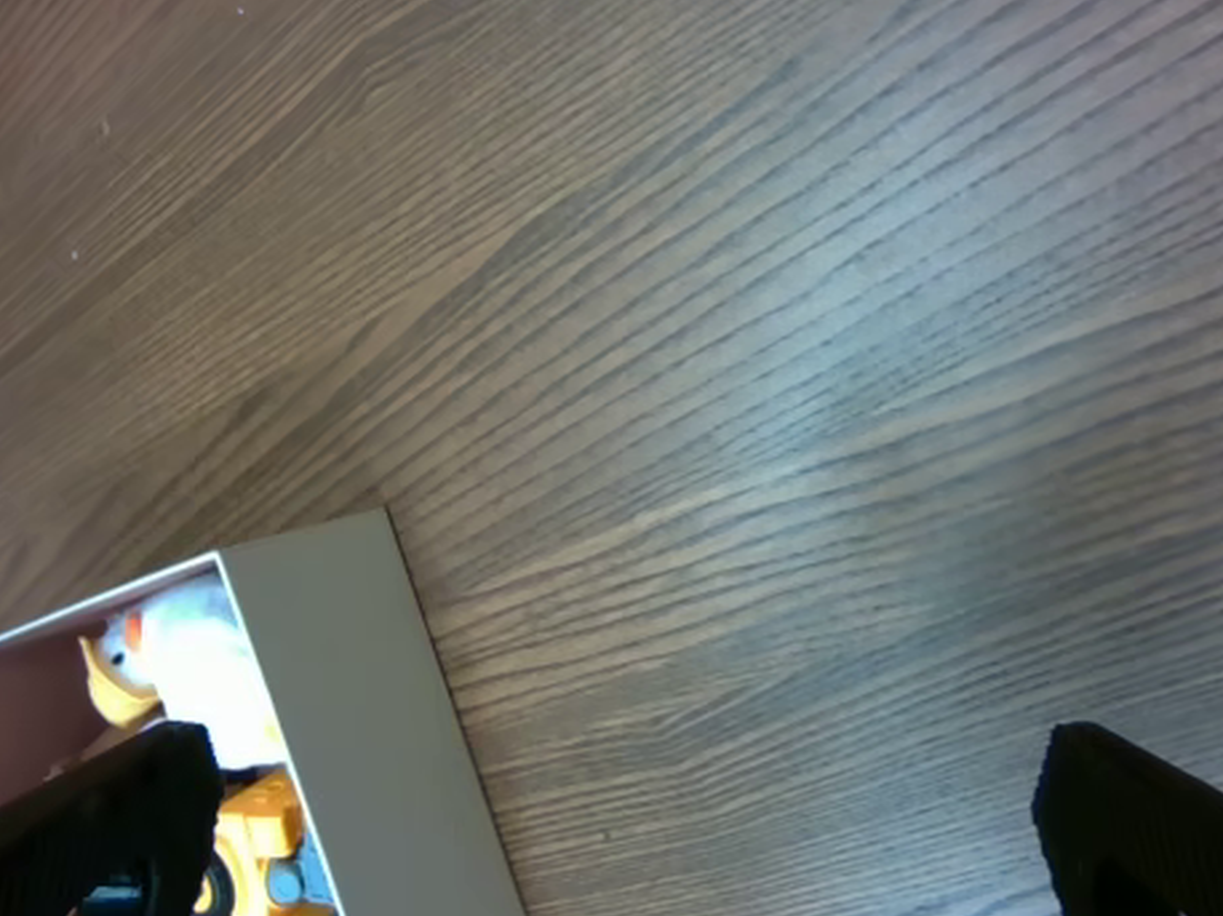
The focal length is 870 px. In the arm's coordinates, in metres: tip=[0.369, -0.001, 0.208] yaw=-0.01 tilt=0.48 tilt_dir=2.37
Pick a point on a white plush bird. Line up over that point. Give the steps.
White plush bird: at (174, 655)
Going straight down, the gripper lands at: (840, 497)
Offset right in the image ≈ -0.241 m
Offset up in the image ≈ -0.068 m
Image right, in the arm's axes = (cos(yaw), sin(yaw)) = (cos(-0.01), sin(-0.01)) = (1.000, -0.010)
Image up, in the arm's axes = (-sin(yaw), cos(yaw)) = (0.010, 1.000)
Move = offset right × image right + offset up × image up = -0.241 × (1.000, -0.010) + (-0.068) × (0.010, 1.000) = (-0.242, -0.066) m
Goal = tip + move = (0.369, -0.001) + (-0.242, -0.066) = (0.127, -0.067) m
Length of the move = √((-0.242)² + (-0.066)²) = 0.251 m
Already lined up (within 0.02 m)? 0.251 ≥ 0.02, so no
